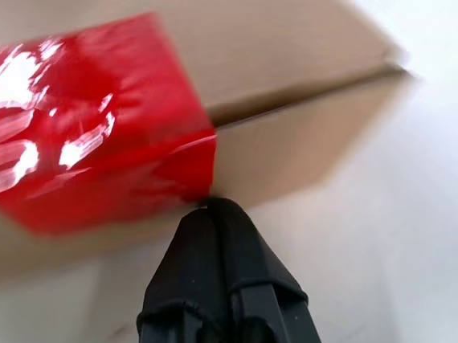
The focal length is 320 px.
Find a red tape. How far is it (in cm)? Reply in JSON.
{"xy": [98, 136], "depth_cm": 6.3}
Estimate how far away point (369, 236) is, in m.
0.121
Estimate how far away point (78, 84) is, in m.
0.070
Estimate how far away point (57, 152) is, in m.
0.061
